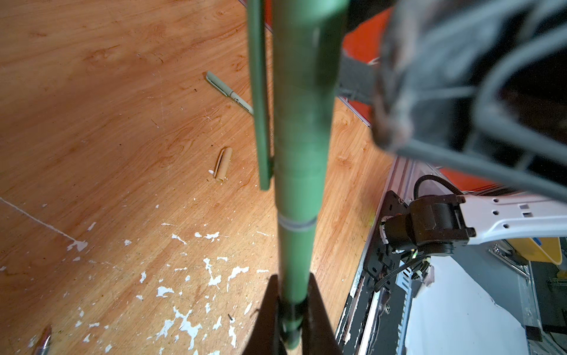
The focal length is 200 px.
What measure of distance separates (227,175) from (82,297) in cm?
21.0

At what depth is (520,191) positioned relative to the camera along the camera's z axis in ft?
0.966

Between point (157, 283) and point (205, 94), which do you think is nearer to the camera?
point (157, 283)

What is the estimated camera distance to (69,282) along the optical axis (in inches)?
8.56

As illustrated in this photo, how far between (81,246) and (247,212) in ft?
0.653

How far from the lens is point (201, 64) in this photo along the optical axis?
398mm

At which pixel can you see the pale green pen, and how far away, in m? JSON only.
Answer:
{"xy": [229, 91], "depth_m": 0.390}

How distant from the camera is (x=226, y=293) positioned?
0.273 meters

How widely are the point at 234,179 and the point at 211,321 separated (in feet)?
0.612

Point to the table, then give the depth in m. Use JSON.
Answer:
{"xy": [92, 123], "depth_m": 0.282}

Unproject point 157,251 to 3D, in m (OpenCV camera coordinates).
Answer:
(-0.171, 0.098, 0.259)

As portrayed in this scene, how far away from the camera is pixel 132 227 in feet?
0.844

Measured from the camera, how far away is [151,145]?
0.995ft

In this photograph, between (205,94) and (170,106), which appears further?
(205,94)

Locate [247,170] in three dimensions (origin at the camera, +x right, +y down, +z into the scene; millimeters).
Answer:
(-72, 1, 353)

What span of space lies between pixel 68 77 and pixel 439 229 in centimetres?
59.5

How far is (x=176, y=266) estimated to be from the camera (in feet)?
0.855

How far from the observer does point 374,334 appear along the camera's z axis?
1.107ft
